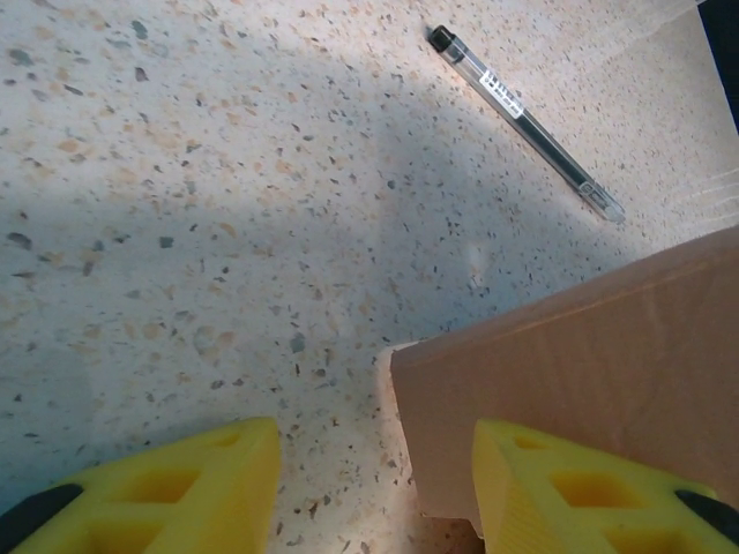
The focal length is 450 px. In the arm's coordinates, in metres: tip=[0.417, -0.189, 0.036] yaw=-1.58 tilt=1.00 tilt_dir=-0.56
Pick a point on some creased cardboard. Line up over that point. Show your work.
Creased cardboard: pixel (619, 364)
Where the gripper would land: (315, 439)
Gap right in the image ≈ 0.019 m
Gap up in the image ≈ 0.012 m
Image right, in the arm's axes = (cos(yaw), sin(yaw)) = (cos(-1.58), sin(-1.58)) = (-0.009, -1.000)
Image up, in the arm's axes = (-sin(yaw), cos(yaw)) = (1.000, -0.009)
Move = gap right × image right + gap up × image up = 0.019 × (-0.009, -1.000) + 0.012 × (1.000, -0.009) = (0.012, -0.019) m
Goal = tip + move = (0.417, -0.189) + (0.012, -0.019) = (0.429, -0.208) m
Distance to move = √(0.012² + (-0.019)²) = 0.022 m
Already lined up (within 0.02 m)? 0.022 ≥ 0.02, so no
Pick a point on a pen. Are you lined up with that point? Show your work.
Pen: pixel (483, 80)
Where the gripper would land: (315, 439)
Gap right in the image ≈ 0.066 m
Gap up in the image ≈ 0.140 m
Image right, in the arm's axes = (cos(yaw), sin(yaw)) = (cos(-1.58), sin(-1.58)) = (-0.009, -1.000)
Image up, in the arm's axes = (-sin(yaw), cos(yaw)) = (1.000, -0.009)
Move = gap right × image right + gap up × image up = 0.066 × (-0.009, -1.000) + 0.140 × (1.000, -0.009) = (0.139, -0.067) m
Goal = tip + move = (0.417, -0.189) + (0.139, -0.067) = (0.556, -0.256) m
Distance to move = √(0.139² + (-0.067)²) = 0.154 m
Lined up (within 0.02 m)? 0.154 ≥ 0.02, so no
